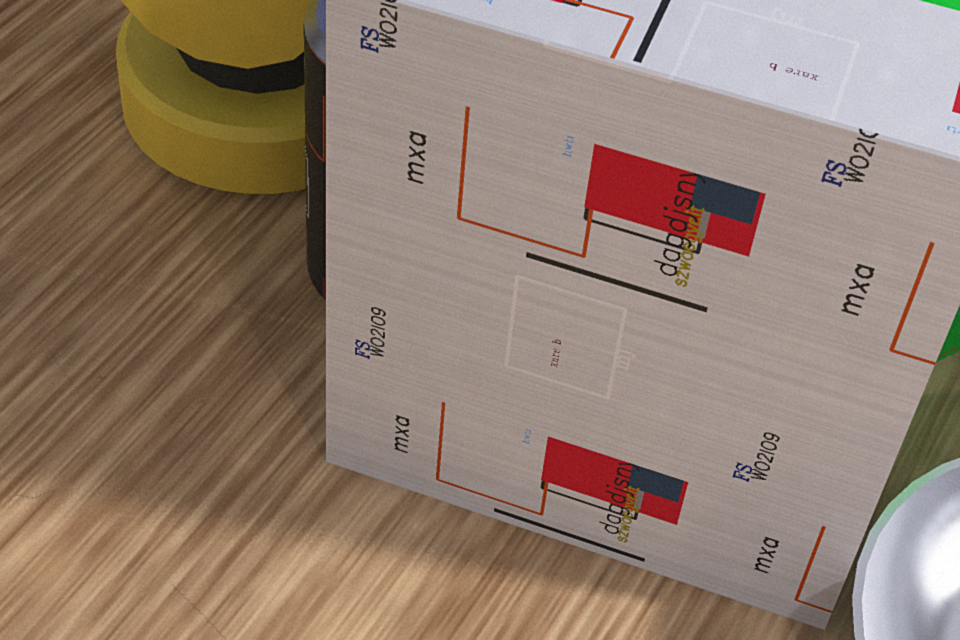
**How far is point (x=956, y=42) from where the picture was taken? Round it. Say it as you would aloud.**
forty-three centimetres

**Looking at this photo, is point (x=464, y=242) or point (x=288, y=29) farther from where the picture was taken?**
point (x=288, y=29)

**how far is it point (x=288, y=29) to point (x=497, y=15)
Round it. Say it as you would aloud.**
twenty centimetres

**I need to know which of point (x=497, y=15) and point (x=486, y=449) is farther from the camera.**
point (x=486, y=449)

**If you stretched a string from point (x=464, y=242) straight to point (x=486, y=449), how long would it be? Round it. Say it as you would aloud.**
nine centimetres

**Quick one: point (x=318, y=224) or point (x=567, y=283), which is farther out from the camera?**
point (x=318, y=224)

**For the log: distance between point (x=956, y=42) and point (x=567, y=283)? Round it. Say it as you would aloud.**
twelve centimetres

